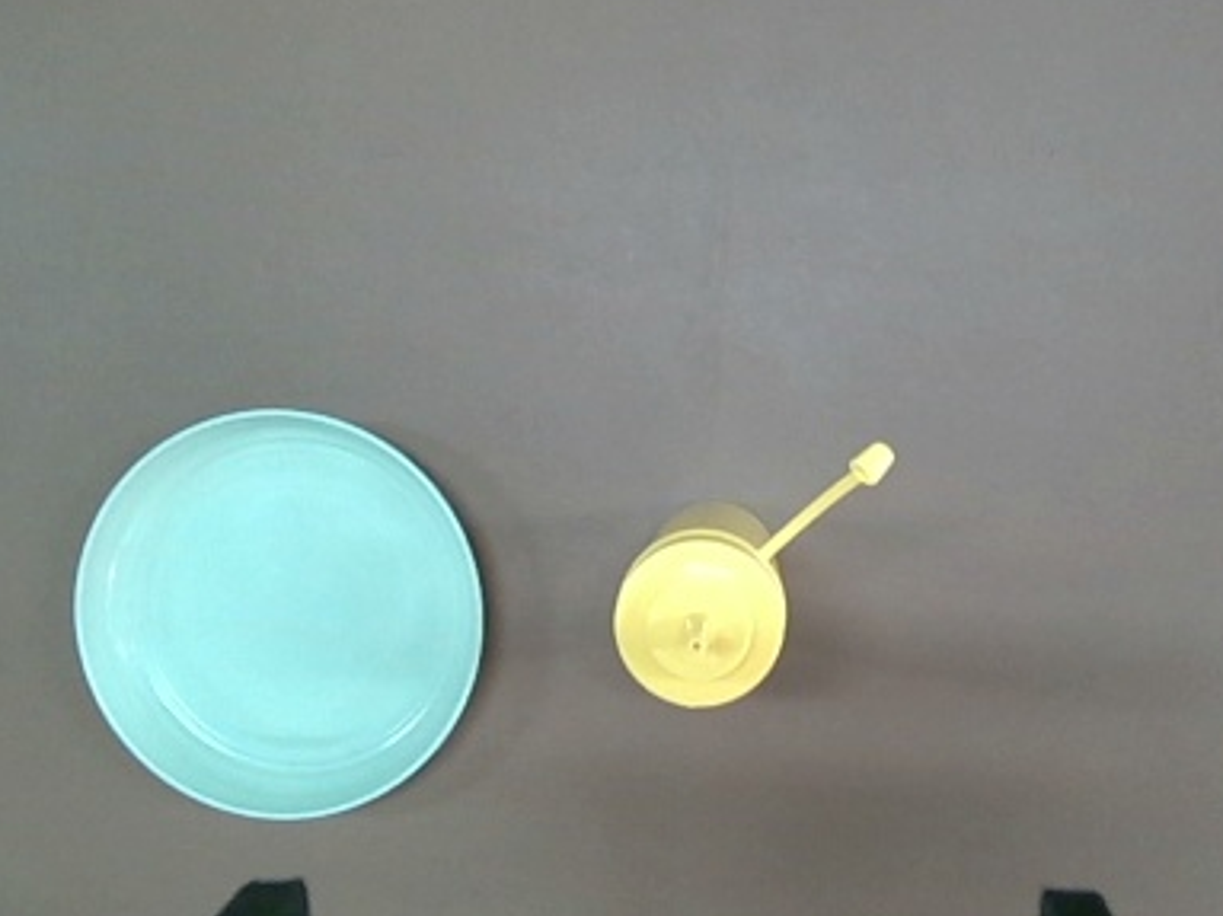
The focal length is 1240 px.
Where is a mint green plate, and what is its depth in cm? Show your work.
Location: (282, 595)
Endpoints: (75, 615), (480, 615)
Size in the image = 480 - 75 = 405 px
True size ~ 19.6 cm
Depth = focal length * true size / size in the image = 1240 * 19.6 / 405 = 60.0 cm
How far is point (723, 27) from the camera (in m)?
0.595
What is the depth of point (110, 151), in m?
0.605
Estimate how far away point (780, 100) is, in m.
0.596
